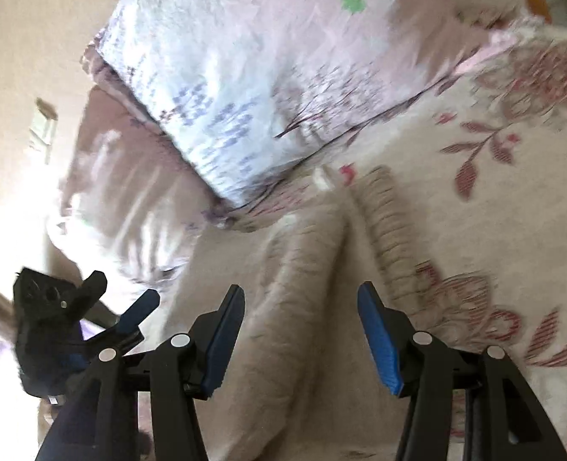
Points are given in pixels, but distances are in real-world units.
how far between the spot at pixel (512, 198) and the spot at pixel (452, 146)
7.5cm.
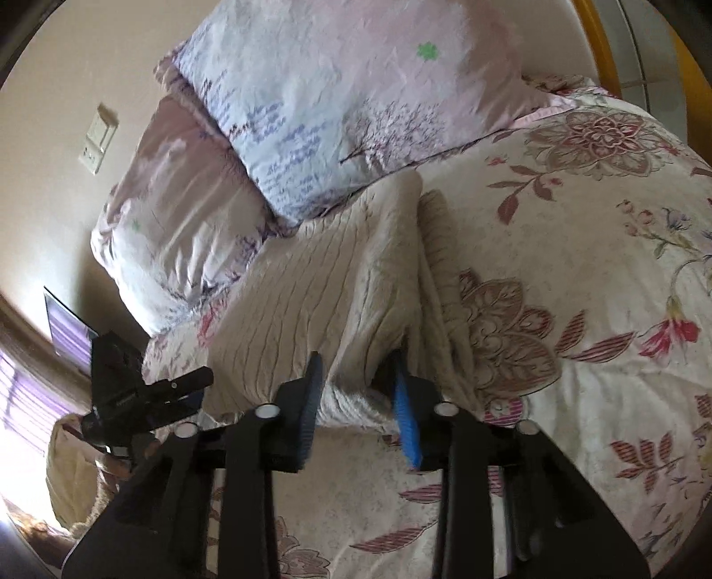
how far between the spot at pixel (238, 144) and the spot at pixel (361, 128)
17.8cm.
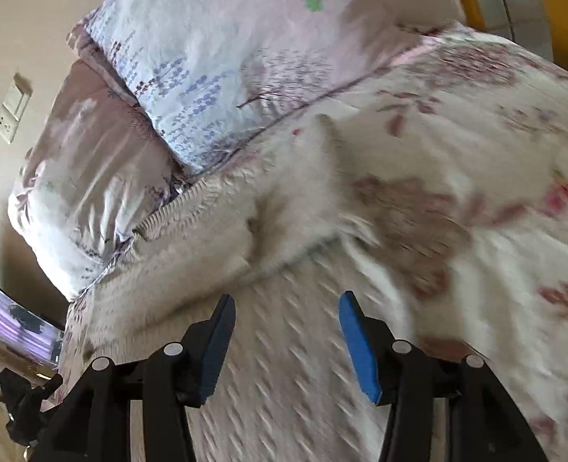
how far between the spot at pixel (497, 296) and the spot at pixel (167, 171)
43.5cm.
